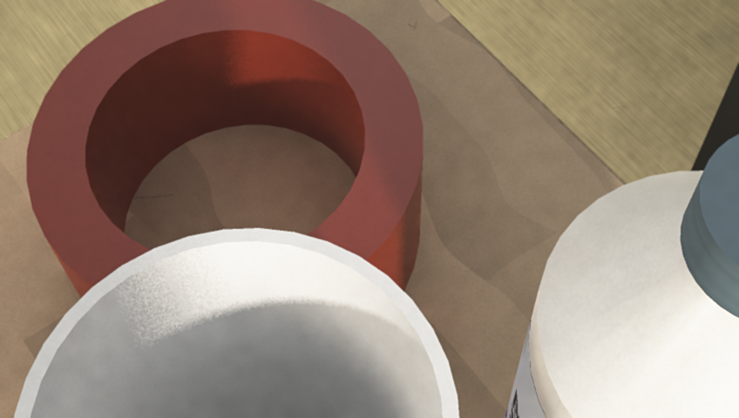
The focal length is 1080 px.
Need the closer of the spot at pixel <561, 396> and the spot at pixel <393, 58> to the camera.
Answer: the spot at pixel <561, 396>
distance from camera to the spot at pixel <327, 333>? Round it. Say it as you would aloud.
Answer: nine inches
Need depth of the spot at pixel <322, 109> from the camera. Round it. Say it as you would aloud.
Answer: thirteen inches
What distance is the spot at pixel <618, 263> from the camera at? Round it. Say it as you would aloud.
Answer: eight inches
